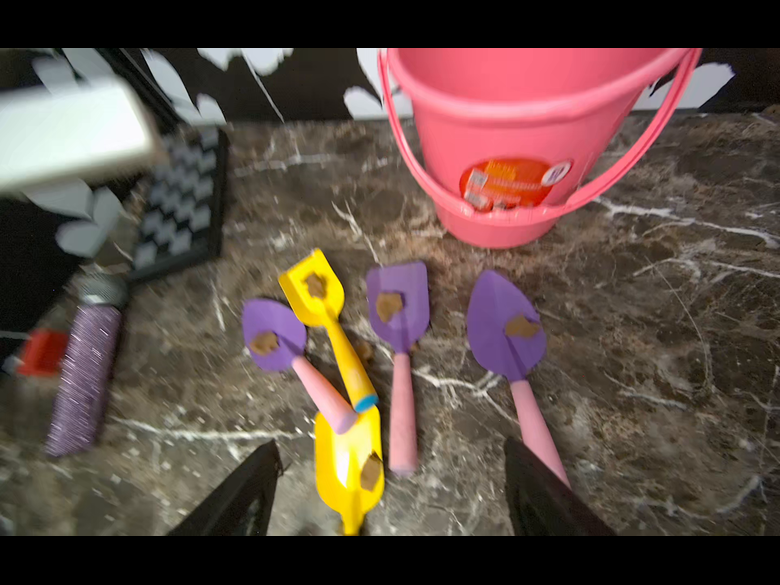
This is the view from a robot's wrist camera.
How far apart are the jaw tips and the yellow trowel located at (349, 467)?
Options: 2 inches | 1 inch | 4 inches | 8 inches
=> 8 inches
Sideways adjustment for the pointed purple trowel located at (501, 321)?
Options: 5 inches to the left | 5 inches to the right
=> 5 inches to the right
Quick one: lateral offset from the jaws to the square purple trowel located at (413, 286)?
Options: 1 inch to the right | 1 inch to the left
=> 1 inch to the right
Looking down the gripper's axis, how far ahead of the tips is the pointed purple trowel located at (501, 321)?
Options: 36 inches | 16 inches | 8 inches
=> 8 inches
